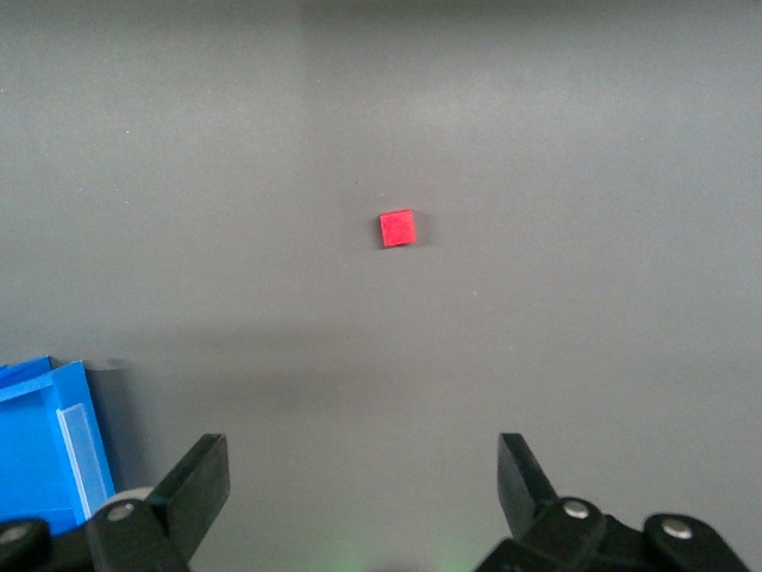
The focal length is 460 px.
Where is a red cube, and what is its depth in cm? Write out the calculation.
Position in the image: (398, 223)
Opposite edges: (395, 211), (400, 245)
Apparent size = sqrt((400 - 395)^2 + (245 - 211)^2) = 34 px
True size: about 4.0 cm
Depth = focal length * true size / apparent size = 460 * 4.0 / 34 = 54.1 cm
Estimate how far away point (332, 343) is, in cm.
58.2
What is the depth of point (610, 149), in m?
0.529
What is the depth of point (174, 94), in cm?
52.8
